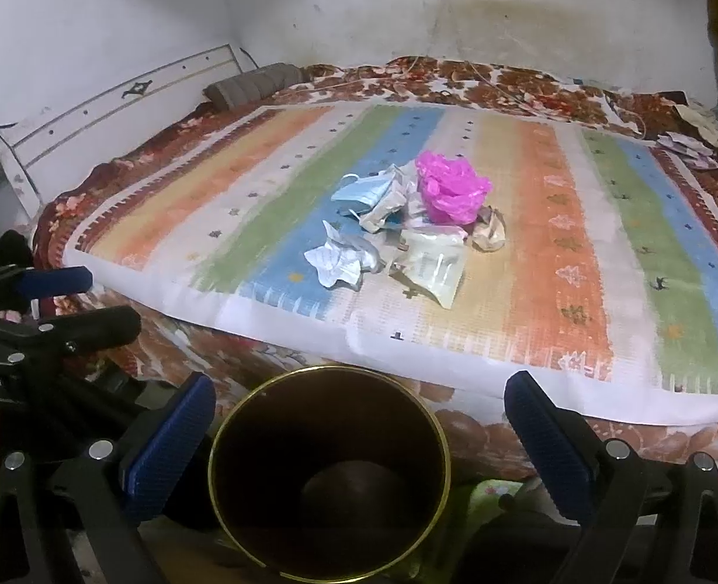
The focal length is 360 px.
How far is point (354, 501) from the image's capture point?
1.669 feet

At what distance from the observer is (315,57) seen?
4.348 ft

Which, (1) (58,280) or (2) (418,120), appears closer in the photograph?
(1) (58,280)

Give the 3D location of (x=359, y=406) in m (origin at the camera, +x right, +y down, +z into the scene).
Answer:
(0.000, 0.146, 0.444)

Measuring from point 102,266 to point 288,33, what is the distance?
1.331m

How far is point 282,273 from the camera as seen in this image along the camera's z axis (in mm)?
447

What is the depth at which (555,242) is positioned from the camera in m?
0.447

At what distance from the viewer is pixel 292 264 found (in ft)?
1.510

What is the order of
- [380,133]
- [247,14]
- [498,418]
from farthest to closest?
[247,14] → [380,133] → [498,418]

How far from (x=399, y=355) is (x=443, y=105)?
34.07 inches

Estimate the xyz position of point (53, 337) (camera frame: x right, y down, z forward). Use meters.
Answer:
(-0.116, 0.019, 0.099)

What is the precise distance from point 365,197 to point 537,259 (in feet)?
0.793

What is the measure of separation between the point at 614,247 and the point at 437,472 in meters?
0.394

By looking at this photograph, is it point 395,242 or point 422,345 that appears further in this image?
point 395,242

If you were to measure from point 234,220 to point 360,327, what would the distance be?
1.030ft

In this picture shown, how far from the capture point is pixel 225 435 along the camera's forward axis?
354 millimetres

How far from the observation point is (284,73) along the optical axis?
1.249 m

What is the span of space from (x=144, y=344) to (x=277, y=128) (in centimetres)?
67.0

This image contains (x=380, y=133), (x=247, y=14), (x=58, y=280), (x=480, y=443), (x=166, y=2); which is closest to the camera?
(x=58, y=280)

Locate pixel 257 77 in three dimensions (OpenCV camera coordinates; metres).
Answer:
(-0.416, -0.867, 1.232)

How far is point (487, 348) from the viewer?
34.4 centimetres

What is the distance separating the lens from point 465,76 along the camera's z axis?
107.6 centimetres

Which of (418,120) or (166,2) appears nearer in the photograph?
(418,120)
